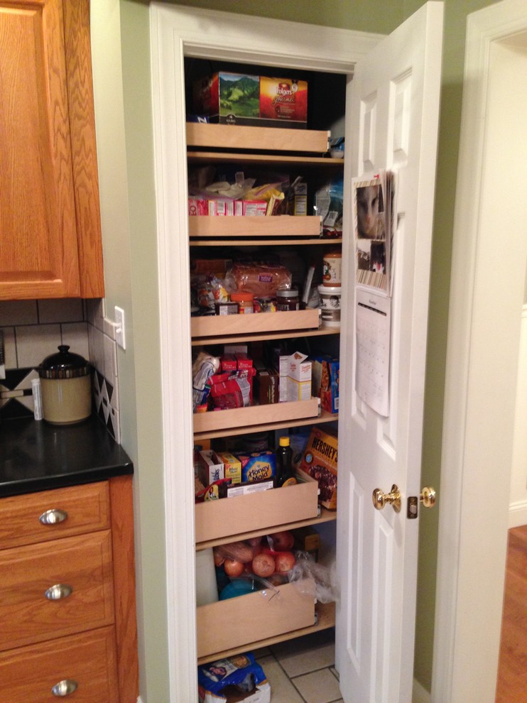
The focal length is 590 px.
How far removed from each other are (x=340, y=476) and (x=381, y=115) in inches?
41.2

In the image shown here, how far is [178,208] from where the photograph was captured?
4.67 ft

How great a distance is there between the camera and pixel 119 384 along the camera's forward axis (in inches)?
66.3

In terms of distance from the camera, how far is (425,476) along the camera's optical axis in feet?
5.40

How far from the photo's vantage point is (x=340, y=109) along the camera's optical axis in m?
1.95

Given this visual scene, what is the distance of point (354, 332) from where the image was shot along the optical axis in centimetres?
160

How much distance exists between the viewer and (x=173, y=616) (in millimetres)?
1602

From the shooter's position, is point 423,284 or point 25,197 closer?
point 423,284

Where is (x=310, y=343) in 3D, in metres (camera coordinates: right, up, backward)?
(0.18, 0.03, -2.21)

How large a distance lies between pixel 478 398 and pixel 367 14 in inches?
40.7

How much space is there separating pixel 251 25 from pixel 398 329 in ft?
2.69

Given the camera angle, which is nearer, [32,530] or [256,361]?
[32,530]

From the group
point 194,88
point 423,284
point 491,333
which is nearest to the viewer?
point 423,284

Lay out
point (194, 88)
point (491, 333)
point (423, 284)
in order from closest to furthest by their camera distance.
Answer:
point (423, 284) → point (491, 333) → point (194, 88)

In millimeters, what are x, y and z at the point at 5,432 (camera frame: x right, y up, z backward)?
(-835, -263, -1895)

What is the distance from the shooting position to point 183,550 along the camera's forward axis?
1.58 metres

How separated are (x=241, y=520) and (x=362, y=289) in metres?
0.80

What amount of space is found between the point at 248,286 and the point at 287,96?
1.85 ft

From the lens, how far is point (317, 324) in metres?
1.80

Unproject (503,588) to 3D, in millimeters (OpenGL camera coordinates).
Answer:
(666, -658, -1627)

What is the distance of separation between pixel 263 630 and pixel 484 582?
0.70 meters

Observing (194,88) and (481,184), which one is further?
(194,88)

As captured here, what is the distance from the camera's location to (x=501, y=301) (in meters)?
1.49
